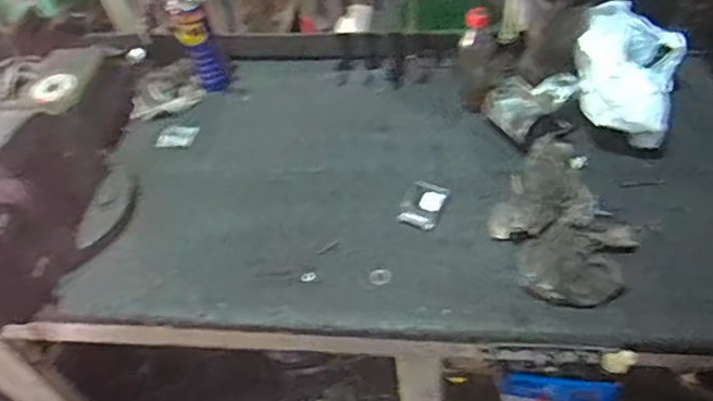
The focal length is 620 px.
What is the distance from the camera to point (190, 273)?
3.139 ft

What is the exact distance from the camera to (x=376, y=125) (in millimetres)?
1106

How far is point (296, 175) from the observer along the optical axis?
1069mm

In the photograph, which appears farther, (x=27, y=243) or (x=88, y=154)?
(x=88, y=154)

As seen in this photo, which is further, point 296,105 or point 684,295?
point 296,105

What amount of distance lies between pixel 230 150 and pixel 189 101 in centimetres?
16.4

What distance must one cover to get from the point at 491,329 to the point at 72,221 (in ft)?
2.126

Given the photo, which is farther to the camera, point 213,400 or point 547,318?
point 213,400

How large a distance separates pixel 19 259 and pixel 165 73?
518mm

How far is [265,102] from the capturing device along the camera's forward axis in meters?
1.191

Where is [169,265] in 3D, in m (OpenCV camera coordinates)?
(-0.291, 0.101, 0.968)

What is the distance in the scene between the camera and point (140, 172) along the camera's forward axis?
3.555 feet

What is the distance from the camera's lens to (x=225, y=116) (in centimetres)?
118.1

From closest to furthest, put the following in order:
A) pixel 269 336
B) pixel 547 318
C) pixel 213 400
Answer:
pixel 547 318 < pixel 269 336 < pixel 213 400

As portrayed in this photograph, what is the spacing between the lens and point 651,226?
0.888 m

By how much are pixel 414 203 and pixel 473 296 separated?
0.594ft

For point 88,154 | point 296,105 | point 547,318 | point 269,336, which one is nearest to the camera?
point 547,318

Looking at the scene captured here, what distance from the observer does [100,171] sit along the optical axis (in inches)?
41.81

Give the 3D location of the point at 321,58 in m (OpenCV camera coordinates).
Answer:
(-0.071, -0.287, 1.258)

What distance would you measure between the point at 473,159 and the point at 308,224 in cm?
29.4

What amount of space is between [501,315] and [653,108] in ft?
1.372

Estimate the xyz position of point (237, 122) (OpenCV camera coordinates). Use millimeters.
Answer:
(-222, -146, 1166)

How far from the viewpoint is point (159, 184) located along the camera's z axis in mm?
1070
